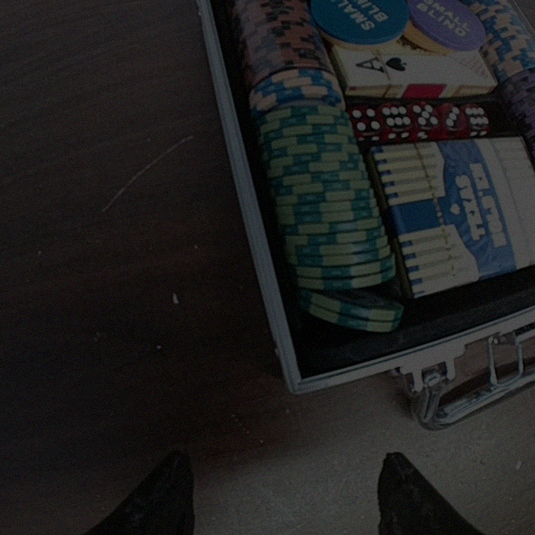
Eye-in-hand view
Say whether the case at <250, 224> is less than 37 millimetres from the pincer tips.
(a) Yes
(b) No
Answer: (b)
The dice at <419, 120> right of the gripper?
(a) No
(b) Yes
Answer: (b)
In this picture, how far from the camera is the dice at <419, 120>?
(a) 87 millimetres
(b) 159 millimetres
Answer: (b)
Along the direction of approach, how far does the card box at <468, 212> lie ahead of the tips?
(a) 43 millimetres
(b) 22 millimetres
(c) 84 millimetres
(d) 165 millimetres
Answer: (c)
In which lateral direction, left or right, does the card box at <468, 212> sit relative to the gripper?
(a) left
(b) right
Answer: (b)
